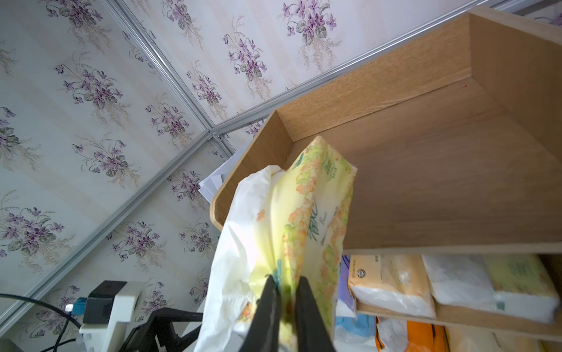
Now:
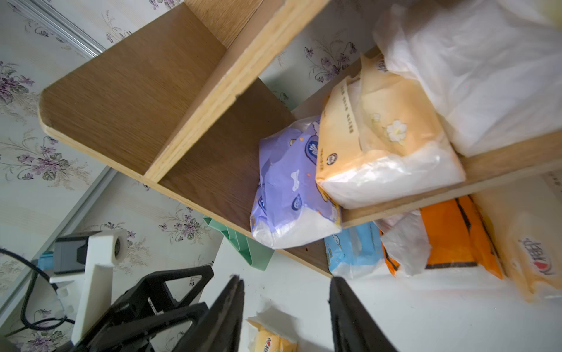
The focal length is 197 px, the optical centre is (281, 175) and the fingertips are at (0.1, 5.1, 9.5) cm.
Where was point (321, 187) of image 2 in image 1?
[350, 287]
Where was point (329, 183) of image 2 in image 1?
[356, 288]
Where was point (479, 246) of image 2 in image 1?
[437, 350]
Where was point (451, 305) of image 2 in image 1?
out of view
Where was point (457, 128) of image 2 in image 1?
[435, 292]
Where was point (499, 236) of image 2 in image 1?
[453, 346]
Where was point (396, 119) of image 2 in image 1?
[405, 270]
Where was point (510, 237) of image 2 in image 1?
[459, 348]
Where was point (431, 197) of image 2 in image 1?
[415, 318]
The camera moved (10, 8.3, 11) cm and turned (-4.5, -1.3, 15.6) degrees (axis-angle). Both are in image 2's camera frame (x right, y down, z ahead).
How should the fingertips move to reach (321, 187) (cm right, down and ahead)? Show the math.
In image 1: (350, 287)
Lens distortion: small, but non-square pixels can throw off triangulation
Estimated depth ≈ 17.2 cm
Right of the camera = (x - centre x) * depth / focal length = (321 - 281) * 17.2 / 197 = 3.5 cm
Down from the camera = (y - centre y) * depth / focal length = (187 - 175) * 17.2 / 197 = 1.0 cm
Offset = (right, down, depth) - fingertips = (3.5, 1.0, 17.2) - (0.1, 5.1, 9.5) = (3.4, -4.1, 7.7) cm
Between the fingers? no
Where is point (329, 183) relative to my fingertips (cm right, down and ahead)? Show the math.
In image 1: (356, 288)
Lens distortion: small, but non-square pixels can throw off triangulation
Estimated depth ≈ 16.3 cm
Right of the camera = (x - centre x) * depth / focal length = (329 - 281) * 16.3 / 197 = 4.0 cm
Down from the camera = (y - centre y) * depth / focal length = (183 - 175) * 16.3 / 197 = 0.7 cm
Offset = (right, down, depth) - fingertips = (4.0, 0.7, 16.3) - (0.1, 5.1, 9.5) = (3.9, -4.4, 6.8) cm
Between the fingers? no
